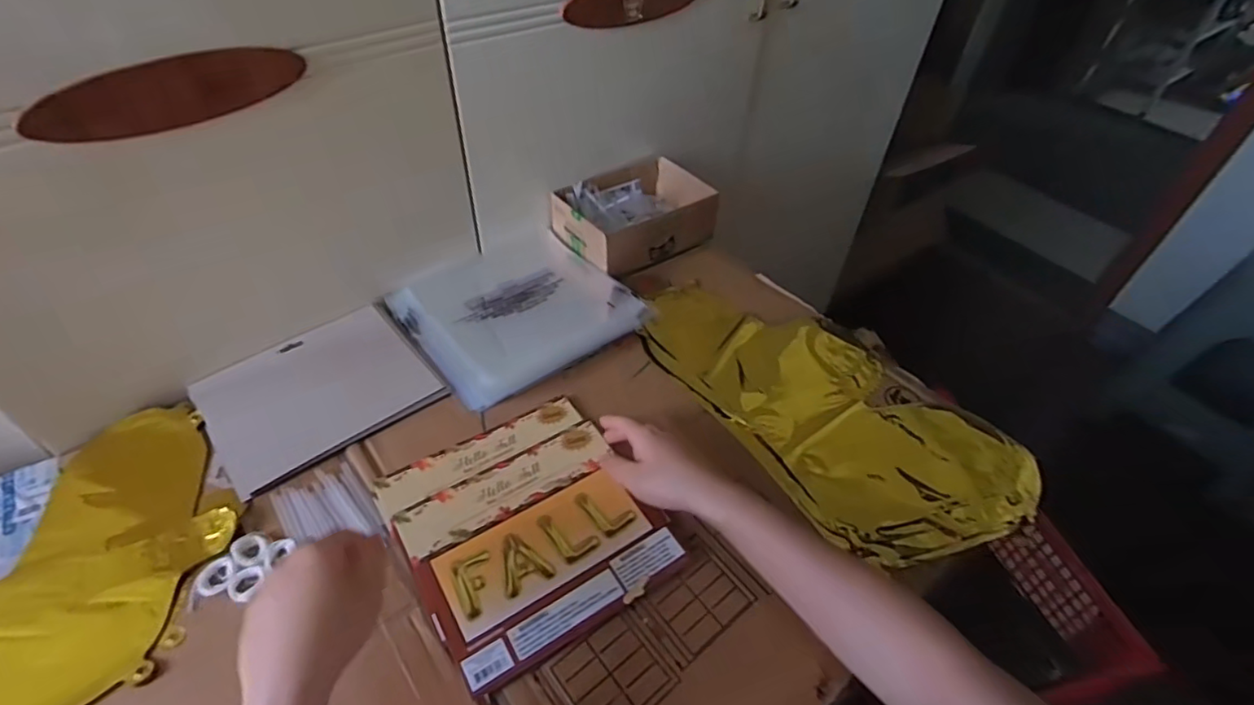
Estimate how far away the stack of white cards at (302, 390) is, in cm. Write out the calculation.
Edge pixels: (215, 460), (417, 351)
True size ≈ 23.2 cm
Size in pixels = √((417 - 215)² + (460 - 351)²) = 230 px
Focal length ≈ 600 px
Distance = focal length · true size / size in pixels = 600 · 23.2 / 230 = 60.5 cm
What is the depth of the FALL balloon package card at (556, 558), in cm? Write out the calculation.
Edge pixels: (441, 643), (666, 514)
True size ≈ 22.0 cm
Size in pixels = √((666 - 441)² + (643 - 514)²) = 259 px
Distance = focal length · true size / size in pixels = 600 · 22.0 / 259 = 51.0 cm
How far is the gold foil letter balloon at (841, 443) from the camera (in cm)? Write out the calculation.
Edge pixels: (662, 292), (997, 540)
True size ≈ 44.1 cm
Size in pixels = √((997 - 662)² + (540 - 292)²) = 417 px
Distance = focal length · true size / size in pixels = 600 · 44.1 / 417 = 63.5 cm
